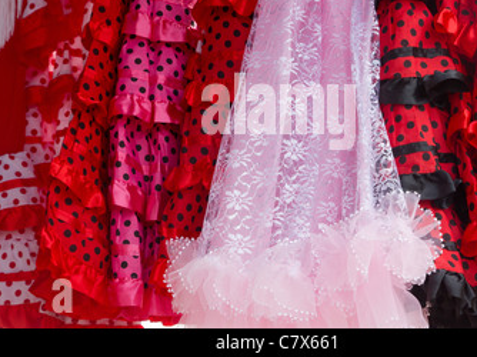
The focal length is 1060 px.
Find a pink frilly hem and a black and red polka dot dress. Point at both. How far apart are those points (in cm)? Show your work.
Pink frilly hem: pixel (313, 277), depth: about 181.5 cm
Black and red polka dot dress: pixel (423, 106), depth: about 193.9 cm
Gap in the image plane: about 36.1 cm
Depth gap = 193.9 - 181.5 = 12.4 cm
Straight-line distance = sqrt(gap in the image plane^2 + depth gap^2) = sqrt(36.1^2 + 12.4^2) = 38.2 cm
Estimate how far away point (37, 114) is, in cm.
240.1
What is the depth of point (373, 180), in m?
1.87
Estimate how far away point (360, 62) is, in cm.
200.7
